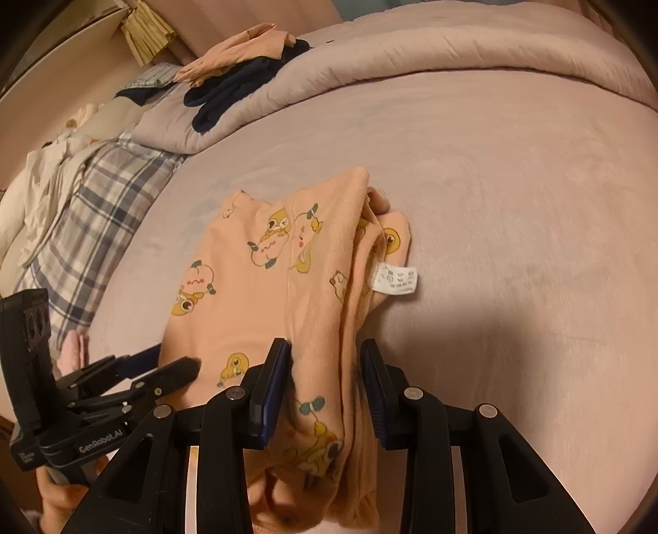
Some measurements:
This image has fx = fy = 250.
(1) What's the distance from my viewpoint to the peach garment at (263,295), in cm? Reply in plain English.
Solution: The depth of the peach garment at (263,295) is 15.2 cm.
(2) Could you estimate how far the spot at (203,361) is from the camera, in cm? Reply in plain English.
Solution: From the viewpoint of this photo, the spot at (203,361) is 14.9 cm away.
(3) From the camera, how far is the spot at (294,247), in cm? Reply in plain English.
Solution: From the lens, the spot at (294,247) is about 15.0 cm away.
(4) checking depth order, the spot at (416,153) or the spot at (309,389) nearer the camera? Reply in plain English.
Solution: In the comparison between the spot at (416,153) and the spot at (309,389), the closer to the camera is the spot at (309,389).
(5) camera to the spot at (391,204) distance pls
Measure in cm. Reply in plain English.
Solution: The z-distance from the camera to the spot at (391,204) is 16.8 cm.
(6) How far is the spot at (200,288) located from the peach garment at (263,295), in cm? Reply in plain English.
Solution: The distance separating the spot at (200,288) and the peach garment at (263,295) is roughly 6.2 cm.
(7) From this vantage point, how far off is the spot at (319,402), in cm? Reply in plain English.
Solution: The distance from the camera to the spot at (319,402) is 8.3 cm.
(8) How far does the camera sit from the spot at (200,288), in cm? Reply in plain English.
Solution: From the look of it, the spot at (200,288) is 17.6 cm from the camera.
